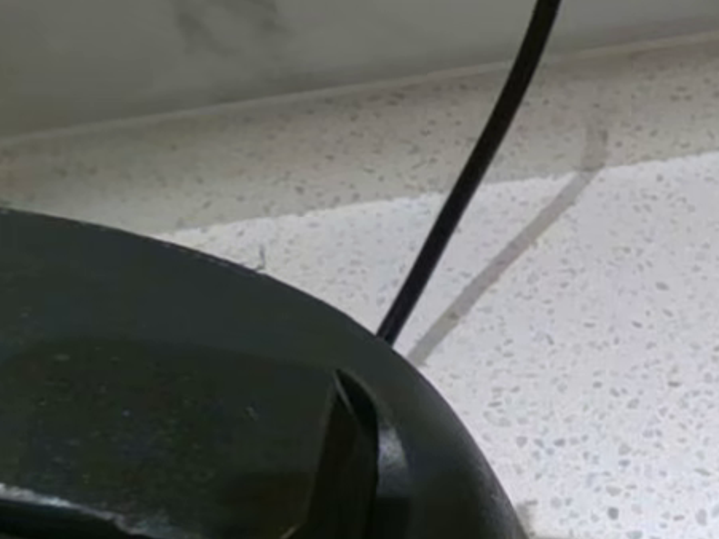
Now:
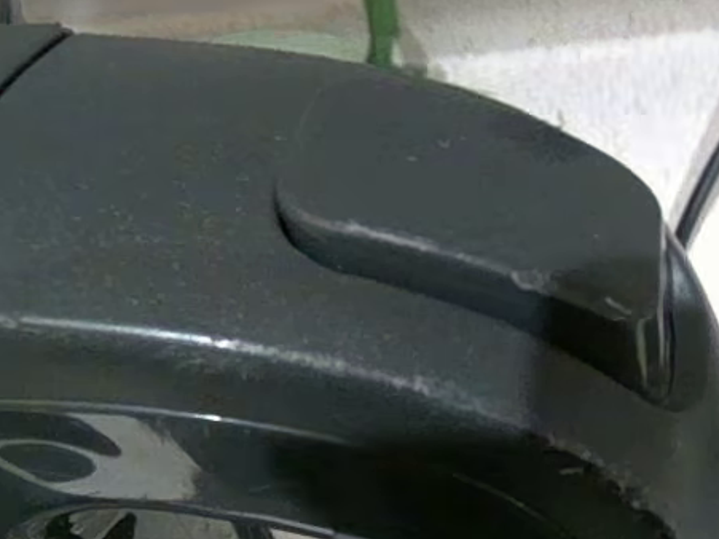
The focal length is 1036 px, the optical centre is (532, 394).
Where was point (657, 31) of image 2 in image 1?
[332, 203]
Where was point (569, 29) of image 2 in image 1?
[220, 207]
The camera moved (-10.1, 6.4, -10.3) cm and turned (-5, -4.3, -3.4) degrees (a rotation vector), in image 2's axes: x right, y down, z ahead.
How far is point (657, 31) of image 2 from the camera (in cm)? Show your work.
Match in image 1: (332, 203)
Lens distortion: small
Corrected for the turn = (332, 203) rotated by (5, 4.3, 3.4) degrees = (423, 101)
Disparity in x = 423 - 657 = -234 px
Pixels from centre = 423 - 532 = -109 px
Depth = (focal length · move right - pixels from centre · move ahead) / disparity = (1036 · (-10.1) - (-109) · (-10.3)) / (-234) = (-10463.6 - 1122.7) / (-234) = -11586.3 / (-234) = 49.5 cm
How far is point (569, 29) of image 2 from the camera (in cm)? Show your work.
Match in image 1: (220, 207)
Lens distortion: small
Corrected for the turn = (220, 207) rotated by (5, 4.3, 3.4) degrees = (312, 100)
Disparity in x = 312 - 569 = -257 px
Pixels from centre = 312 - 532 = -220 px
Depth = (focal length · move right - pixels from centre · move ahead) / disparity = (1036 · (-10.1) - (-220) · (-10.3)) / (-257) = (-10463.6 - 2266) / (-257) = -12729.6 / (-257) = 49.5 cm
